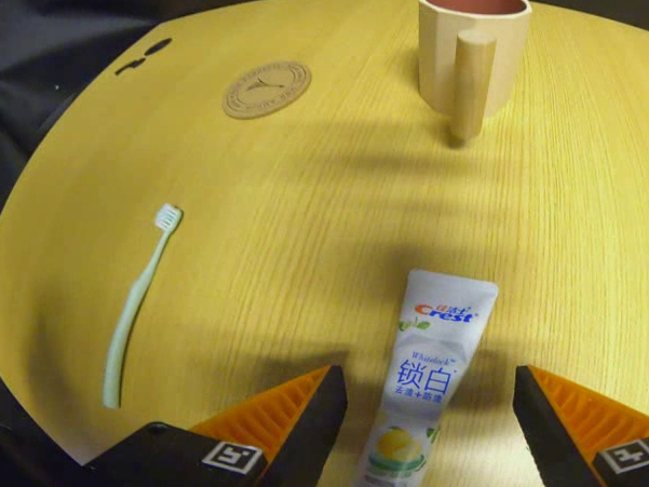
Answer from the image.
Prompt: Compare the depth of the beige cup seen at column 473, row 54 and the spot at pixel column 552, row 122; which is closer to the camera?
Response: beige cup seen at column 473, row 54

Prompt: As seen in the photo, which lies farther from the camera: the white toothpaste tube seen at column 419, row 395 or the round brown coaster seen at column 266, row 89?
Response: round brown coaster

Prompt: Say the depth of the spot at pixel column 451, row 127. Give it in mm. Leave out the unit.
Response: 207

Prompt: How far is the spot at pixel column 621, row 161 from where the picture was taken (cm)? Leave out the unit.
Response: 18.4

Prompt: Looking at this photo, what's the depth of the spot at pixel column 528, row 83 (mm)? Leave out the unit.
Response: 239

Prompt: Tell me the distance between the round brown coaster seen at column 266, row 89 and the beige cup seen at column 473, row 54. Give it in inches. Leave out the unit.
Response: 8.7

